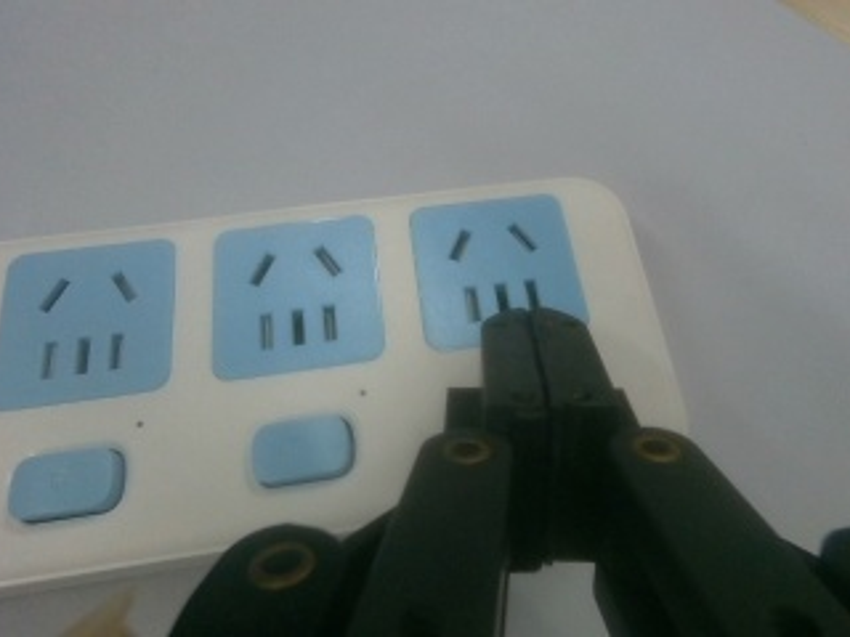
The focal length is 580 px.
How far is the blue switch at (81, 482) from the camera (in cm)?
9.8
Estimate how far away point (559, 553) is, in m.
0.081
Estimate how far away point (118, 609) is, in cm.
12.3
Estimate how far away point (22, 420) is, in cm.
10.9
